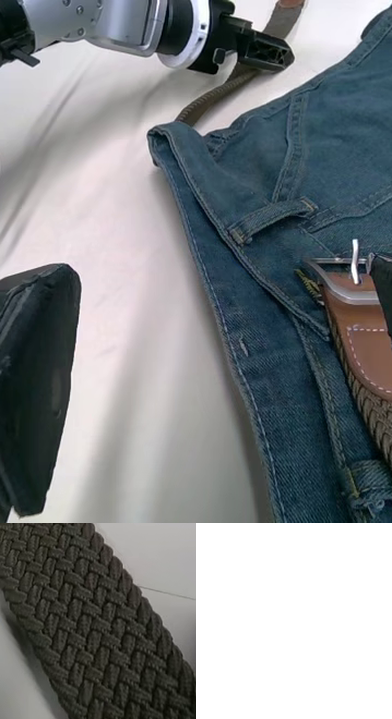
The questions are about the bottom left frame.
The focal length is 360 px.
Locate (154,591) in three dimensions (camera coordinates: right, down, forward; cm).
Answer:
(1.6, -0.9, 10.5)

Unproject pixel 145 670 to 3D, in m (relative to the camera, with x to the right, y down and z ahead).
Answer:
(0.010, 0.011, 0.081)

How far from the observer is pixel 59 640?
3.25 inches

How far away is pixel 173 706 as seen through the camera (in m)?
0.078

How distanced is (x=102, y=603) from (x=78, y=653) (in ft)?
0.043

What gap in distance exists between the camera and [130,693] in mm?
79

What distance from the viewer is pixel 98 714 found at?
0.077m

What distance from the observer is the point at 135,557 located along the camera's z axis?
0.107 meters

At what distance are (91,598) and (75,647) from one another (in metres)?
0.012

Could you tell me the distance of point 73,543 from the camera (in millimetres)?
91

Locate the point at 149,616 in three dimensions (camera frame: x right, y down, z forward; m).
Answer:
(0.012, -0.001, 0.085)

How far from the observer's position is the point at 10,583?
0.087 m

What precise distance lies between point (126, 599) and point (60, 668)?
0.88 inches

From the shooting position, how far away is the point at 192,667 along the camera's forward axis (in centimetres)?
10.1

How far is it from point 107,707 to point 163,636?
21mm

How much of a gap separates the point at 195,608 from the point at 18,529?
0.054m

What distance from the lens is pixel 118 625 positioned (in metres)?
0.084
